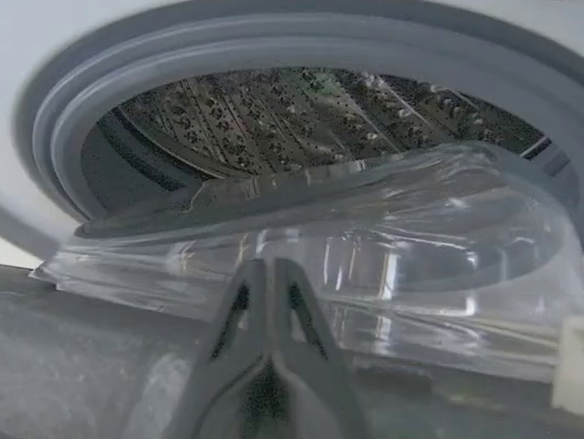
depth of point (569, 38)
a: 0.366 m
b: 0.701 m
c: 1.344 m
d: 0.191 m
d: 0.191 m
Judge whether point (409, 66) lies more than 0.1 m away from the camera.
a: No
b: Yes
b: Yes
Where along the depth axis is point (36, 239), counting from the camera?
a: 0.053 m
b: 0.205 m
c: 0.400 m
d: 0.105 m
c: 0.400 m
